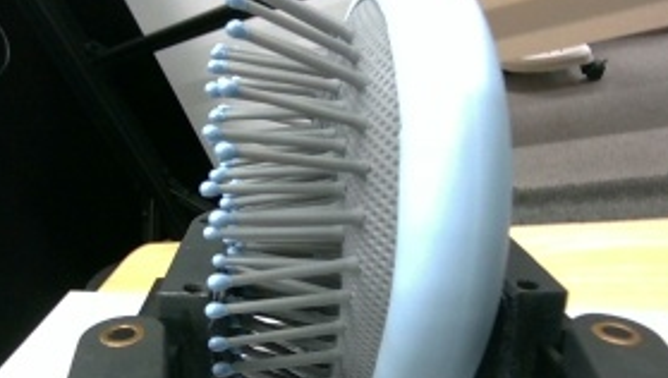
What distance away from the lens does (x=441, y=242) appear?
0.066 meters

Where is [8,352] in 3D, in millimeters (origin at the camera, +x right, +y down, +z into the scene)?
(-828, 416, 1233)

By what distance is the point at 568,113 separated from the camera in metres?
1.588

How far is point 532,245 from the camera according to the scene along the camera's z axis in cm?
37.0

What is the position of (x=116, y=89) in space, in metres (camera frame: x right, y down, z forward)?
(-0.580, -0.264, 1.350)

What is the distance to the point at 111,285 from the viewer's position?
0.531m

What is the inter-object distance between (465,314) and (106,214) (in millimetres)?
1555

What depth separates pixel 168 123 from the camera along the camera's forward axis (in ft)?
4.580

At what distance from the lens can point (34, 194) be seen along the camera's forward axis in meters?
1.300

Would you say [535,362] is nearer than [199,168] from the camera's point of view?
Yes

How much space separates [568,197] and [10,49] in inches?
56.23

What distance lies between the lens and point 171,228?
1.520 metres

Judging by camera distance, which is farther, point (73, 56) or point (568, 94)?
point (568, 94)

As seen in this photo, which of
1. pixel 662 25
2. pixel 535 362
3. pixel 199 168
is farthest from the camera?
pixel 199 168

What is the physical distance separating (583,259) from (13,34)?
1401 mm

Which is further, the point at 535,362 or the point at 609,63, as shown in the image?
the point at 609,63

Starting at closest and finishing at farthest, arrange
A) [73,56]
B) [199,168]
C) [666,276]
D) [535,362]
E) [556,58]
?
[535,362] < [666,276] < [73,56] < [199,168] < [556,58]

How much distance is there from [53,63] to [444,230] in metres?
1.506

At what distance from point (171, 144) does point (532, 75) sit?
1231mm

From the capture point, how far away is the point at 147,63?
130.4 cm

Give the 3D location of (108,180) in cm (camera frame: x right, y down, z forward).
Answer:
(-65.8, -2.5, 147.1)

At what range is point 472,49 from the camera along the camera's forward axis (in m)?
0.068
